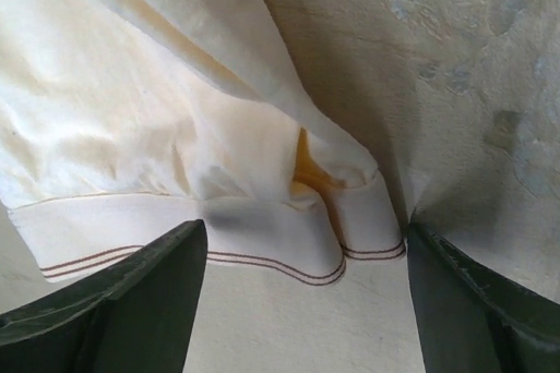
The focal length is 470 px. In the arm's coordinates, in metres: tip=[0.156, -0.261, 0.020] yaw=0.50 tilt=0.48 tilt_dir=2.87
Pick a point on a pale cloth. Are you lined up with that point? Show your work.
Pale cloth: pixel (67, 2)
Where the gripper would land: (308, 225)
Error right in the picture ≈ -0.076 m
Error up in the picture ≈ 0.063 m
Picture right, in the arm's axes = (cos(yaw), sin(yaw)) = (cos(0.50), sin(0.50)) = (0.878, 0.479)
Picture up, in the arm's axes = (-sin(yaw), cos(yaw)) = (-0.479, 0.878)
Move = error right · picture right + error up · picture up = -0.076 · (0.878, 0.479) + 0.063 · (-0.479, 0.878) = (-0.097, 0.019) m
New position = tip + move = (0.156, -0.261) + (-0.097, 0.019) = (0.059, -0.242) m
Distance to move = √((-0.097)² + 0.019²) = 0.099 m
Lined up (within 0.02 m)? 0.099 ≥ 0.02, so no
